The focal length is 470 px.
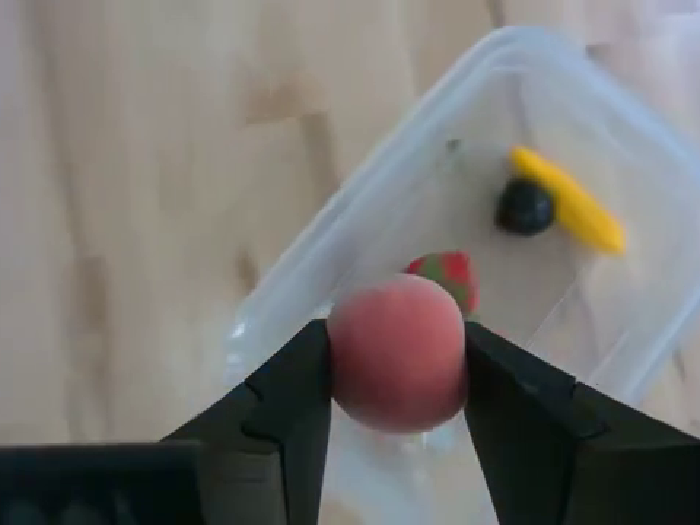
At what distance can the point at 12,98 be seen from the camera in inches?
8.45

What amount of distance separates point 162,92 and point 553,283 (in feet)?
0.654

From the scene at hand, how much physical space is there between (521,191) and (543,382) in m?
0.138

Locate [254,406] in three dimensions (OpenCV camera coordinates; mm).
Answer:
(-13, 20, 67)

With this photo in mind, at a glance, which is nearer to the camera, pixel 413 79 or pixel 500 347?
pixel 500 347

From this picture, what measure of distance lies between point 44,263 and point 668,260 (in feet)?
0.929

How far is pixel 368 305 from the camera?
9.5 cm

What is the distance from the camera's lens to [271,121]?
0.218 meters

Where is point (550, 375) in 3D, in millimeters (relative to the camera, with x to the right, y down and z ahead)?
(33, 18, 77)

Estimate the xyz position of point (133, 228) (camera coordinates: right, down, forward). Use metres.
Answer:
(-0.096, -0.015, 0.211)

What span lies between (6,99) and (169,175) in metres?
0.082

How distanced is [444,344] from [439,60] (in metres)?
0.176

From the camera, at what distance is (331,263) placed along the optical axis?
0.212 metres

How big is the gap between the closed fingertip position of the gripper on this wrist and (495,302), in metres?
0.117

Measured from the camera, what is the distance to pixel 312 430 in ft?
0.252

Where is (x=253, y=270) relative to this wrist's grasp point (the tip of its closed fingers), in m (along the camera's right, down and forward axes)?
(-0.056, -0.014, 0.102)

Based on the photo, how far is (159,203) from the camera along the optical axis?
213 millimetres

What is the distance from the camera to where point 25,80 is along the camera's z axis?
21.6 centimetres

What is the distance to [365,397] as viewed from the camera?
0.089 m

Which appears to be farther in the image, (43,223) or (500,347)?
(43,223)

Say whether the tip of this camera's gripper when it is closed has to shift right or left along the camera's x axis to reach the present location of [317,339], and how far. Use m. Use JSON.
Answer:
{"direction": "left", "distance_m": 0.019}

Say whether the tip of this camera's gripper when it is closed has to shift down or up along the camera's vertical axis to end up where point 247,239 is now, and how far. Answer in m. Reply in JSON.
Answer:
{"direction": "up", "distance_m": 0.028}

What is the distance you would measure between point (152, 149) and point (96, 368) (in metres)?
0.099

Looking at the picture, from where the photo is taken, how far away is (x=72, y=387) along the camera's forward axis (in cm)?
20.4

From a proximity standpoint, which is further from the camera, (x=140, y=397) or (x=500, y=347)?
(x=140, y=397)
